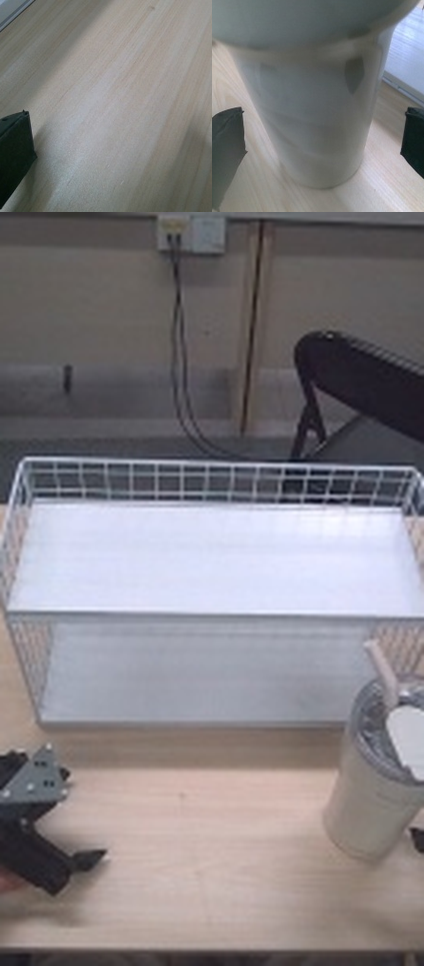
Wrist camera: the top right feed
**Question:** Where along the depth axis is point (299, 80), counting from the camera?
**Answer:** 8.5 cm from the camera.

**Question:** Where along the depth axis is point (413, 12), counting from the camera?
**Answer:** 33.1 cm from the camera.

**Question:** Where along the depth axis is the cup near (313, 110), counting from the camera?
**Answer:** 10.0 cm from the camera.

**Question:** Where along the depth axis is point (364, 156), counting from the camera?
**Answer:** 19.4 cm from the camera.

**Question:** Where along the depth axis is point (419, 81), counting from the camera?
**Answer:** 23.4 cm from the camera.

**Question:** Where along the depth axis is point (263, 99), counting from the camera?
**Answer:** 10.1 cm from the camera.

